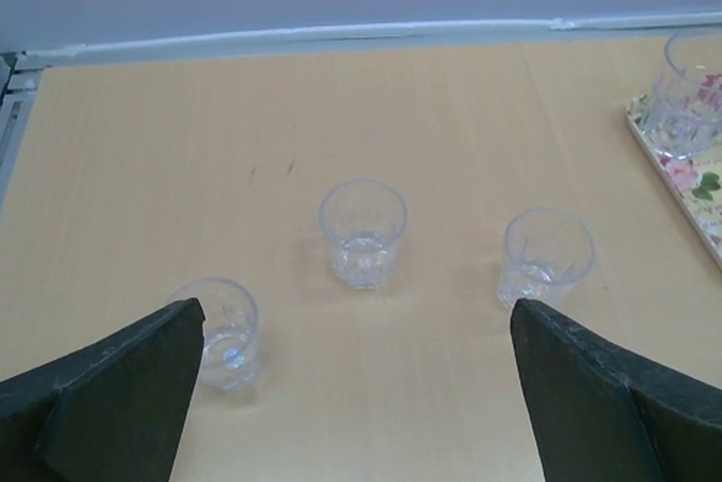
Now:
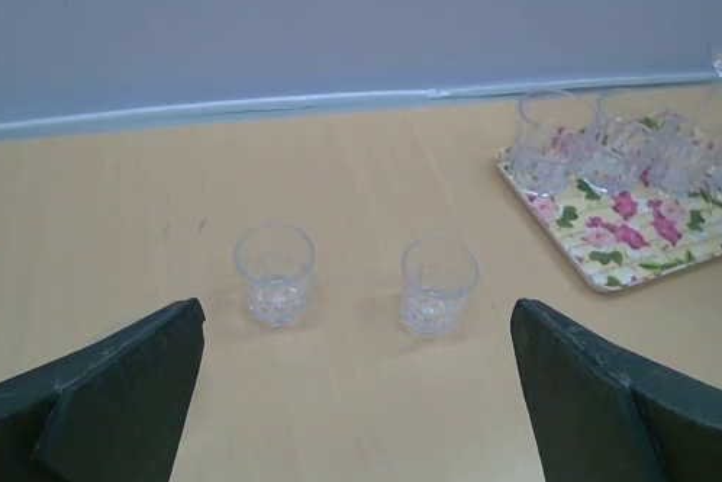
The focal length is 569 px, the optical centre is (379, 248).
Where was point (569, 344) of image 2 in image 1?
on the gripper
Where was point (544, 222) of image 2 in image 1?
[677, 192]
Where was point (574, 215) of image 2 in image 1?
[716, 185]
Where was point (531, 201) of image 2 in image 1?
[663, 163]
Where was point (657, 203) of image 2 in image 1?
out of view
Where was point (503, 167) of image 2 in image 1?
[634, 120]
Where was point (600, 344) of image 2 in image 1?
on the gripper
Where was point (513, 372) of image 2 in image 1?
hidden
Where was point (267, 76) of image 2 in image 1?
out of view
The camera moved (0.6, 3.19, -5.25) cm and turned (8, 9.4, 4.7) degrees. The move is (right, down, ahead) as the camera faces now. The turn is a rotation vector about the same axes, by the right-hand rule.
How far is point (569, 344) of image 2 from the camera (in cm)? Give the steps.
In image 1: it moves with the camera, so can't triangulate
Depth by eye ≈ 10.9 cm
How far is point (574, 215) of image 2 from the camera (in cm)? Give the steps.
In image 1: (716, 185)
Lens distortion: small
With the camera's turn undone = (716, 185) rotated by (-8, -9.4, -4.7) degrees = (595, 245)
Parallax in y = 245 - 215 = 30 px
Pixels from centre = 245 - 248 = -3 px
Depth = (focal length · move down - pixels from centre · move ahead) / parallax = (569 · 3.19 - (-3) · (-5.25)) / 30 = (1815.11 - 15.75) / 30 = 1799.36 / 30 = 60.0 cm
